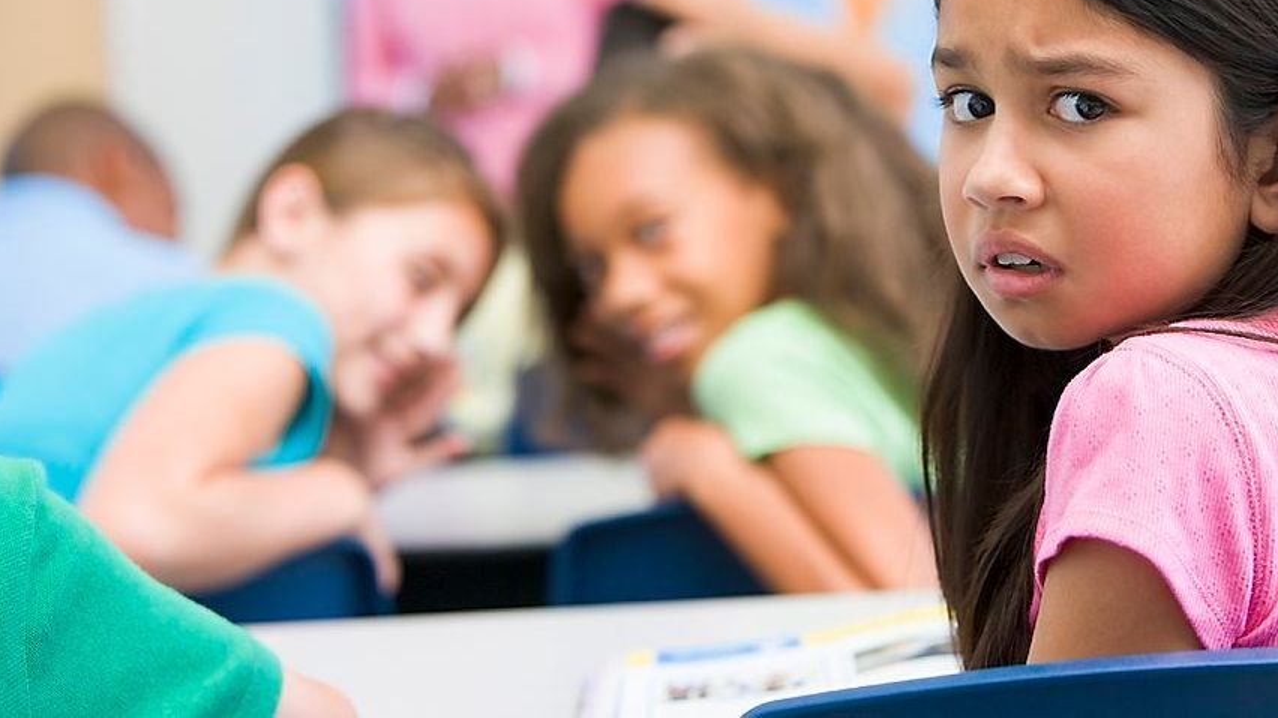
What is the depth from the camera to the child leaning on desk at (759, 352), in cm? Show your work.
Edges: (766, 53), (766, 589)
Actual size parallel to the image plane ~ 35.5 cm
Size in the image = 589 - 53 = 536 px
Focal length ~ 4320 px
Distance = focal length * actual size / size in the image = 4320 * 35.5 / 536 = 286.1 cm
